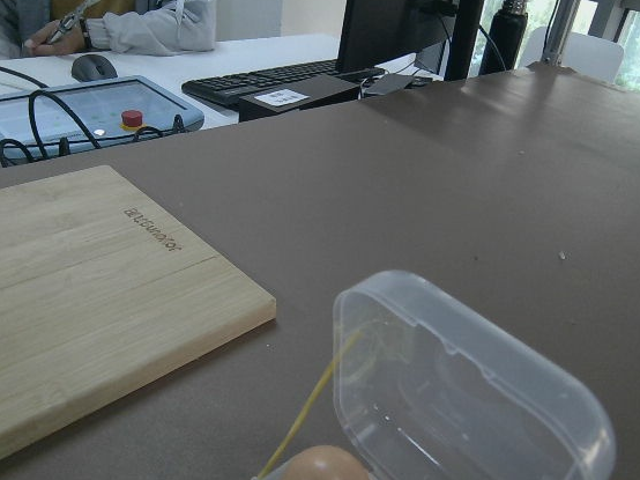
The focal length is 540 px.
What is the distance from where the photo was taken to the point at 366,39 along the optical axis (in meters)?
0.78

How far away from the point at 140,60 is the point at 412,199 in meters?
0.91

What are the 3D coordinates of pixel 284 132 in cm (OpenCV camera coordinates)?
(-4.2, -12.8, 64.4)

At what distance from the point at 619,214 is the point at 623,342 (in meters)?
0.23

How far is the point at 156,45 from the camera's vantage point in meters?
1.25

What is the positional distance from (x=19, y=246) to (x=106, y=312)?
0.10 m

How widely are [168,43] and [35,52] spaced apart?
0.28m

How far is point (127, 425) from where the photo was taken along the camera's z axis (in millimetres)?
282

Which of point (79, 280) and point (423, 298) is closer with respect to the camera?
point (423, 298)

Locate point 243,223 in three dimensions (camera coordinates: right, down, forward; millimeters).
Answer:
(-66, -14, 462)

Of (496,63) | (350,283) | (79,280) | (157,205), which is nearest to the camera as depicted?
(79,280)

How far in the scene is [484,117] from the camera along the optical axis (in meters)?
0.78

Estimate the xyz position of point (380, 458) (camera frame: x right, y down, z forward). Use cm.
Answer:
(3.1, 11.1, 26.9)

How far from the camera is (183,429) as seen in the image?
28.3 cm

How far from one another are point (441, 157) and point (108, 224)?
1.287 feet

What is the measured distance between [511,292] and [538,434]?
8.54 inches

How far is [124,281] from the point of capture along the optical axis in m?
0.35

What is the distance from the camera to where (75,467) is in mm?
259

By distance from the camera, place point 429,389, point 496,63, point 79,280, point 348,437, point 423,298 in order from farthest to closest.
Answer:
point 496,63, point 79,280, point 348,437, point 429,389, point 423,298

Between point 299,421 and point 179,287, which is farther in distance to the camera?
point 179,287

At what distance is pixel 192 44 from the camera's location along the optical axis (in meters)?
1.32

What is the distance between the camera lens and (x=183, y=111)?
2.792 ft

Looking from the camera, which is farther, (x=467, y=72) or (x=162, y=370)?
(x=467, y=72)
